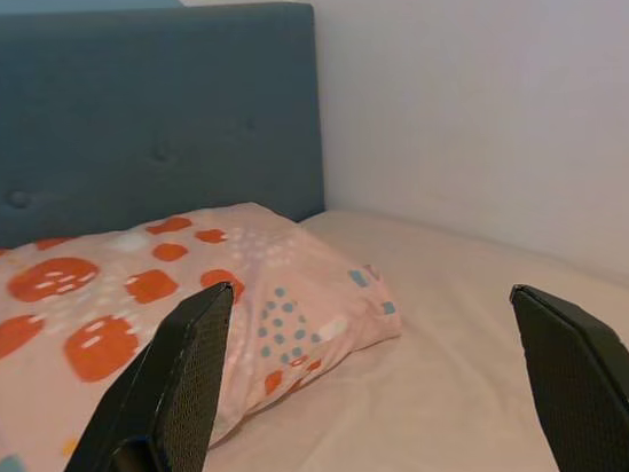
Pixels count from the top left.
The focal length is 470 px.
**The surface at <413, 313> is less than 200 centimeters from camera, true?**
Yep.

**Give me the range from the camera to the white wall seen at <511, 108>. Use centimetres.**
Around 83.7 centimeters.

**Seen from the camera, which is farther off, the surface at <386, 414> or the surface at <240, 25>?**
It's the surface at <240, 25>.

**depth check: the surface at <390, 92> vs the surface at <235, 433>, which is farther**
The surface at <390, 92>.

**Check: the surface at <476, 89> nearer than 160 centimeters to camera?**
Yep.

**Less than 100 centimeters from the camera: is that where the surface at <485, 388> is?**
Yep.

